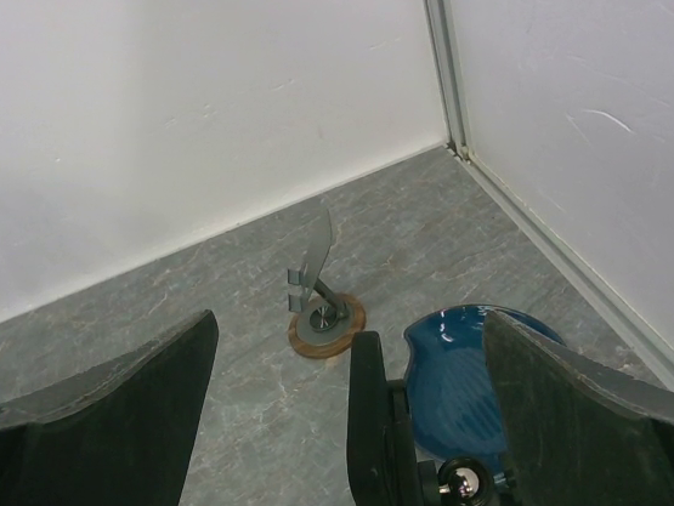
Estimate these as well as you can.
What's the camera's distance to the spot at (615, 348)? Maybe 42.2 cm.
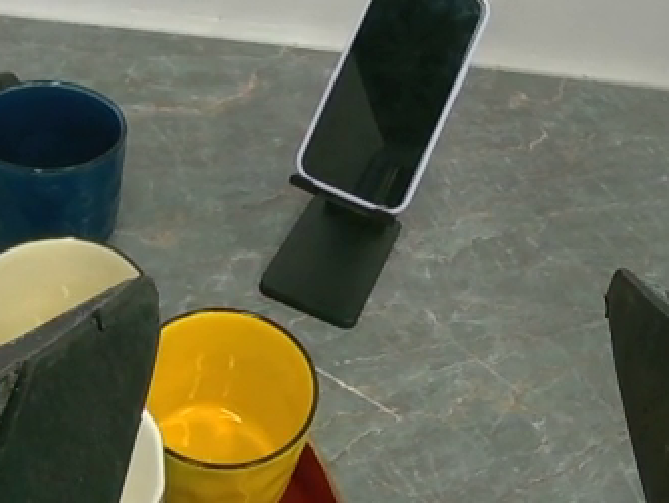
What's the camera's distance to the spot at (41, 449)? Maybe 10.5 cm.
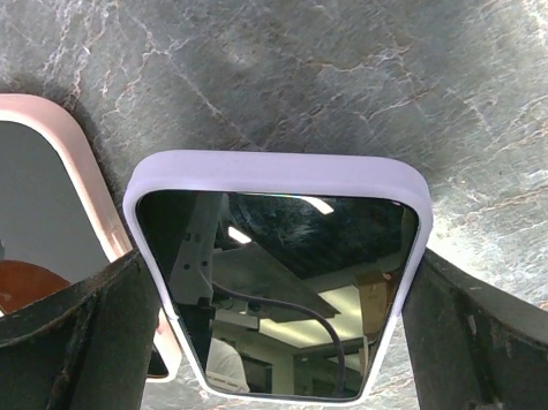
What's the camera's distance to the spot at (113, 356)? Maybe 10.3 cm.
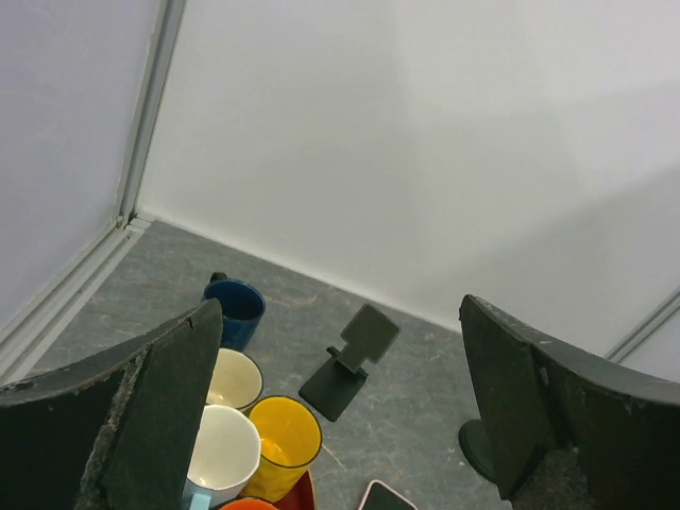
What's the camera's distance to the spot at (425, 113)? Maybe 75.0 cm.
